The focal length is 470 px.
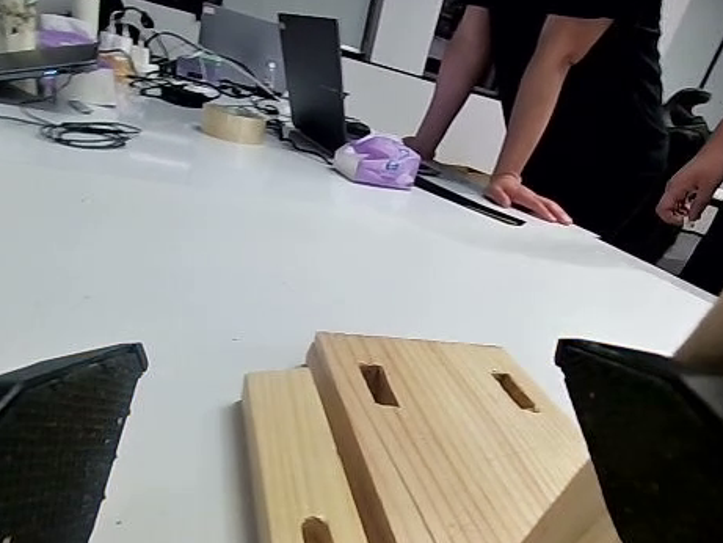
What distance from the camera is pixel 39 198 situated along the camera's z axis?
0.406 metres

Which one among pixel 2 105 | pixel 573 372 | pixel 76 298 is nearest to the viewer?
pixel 573 372

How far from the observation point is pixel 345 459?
0.666 ft

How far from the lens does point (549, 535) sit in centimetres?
11.8

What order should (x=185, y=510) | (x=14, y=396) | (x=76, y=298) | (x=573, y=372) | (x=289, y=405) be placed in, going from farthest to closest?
1. (x=76, y=298)
2. (x=289, y=405)
3. (x=185, y=510)
4. (x=573, y=372)
5. (x=14, y=396)

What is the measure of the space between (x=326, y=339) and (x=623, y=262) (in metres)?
0.677

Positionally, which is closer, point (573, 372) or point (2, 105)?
point (573, 372)

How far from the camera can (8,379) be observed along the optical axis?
0.206 ft

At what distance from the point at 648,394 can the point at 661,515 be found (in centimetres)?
1.6

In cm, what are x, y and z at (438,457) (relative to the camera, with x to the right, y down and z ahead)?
(3.4, 8.3, 20.7)

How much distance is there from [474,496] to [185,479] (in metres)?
0.118

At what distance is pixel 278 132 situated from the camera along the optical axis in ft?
3.541

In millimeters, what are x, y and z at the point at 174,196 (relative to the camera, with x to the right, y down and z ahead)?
(-197, -78, 504)

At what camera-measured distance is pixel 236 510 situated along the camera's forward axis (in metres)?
0.173

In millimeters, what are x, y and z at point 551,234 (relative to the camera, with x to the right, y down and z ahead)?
(319, -59, 835)

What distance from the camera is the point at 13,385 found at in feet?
0.199

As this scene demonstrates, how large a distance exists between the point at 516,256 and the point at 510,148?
0.370m

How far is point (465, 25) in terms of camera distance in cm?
112.2

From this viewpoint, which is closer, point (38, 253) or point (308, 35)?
point (38, 253)

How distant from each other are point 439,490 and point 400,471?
0.68 inches

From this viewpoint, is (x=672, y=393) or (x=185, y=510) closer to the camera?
(x=672, y=393)

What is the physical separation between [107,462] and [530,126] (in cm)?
97.2

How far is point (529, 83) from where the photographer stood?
93.7 centimetres
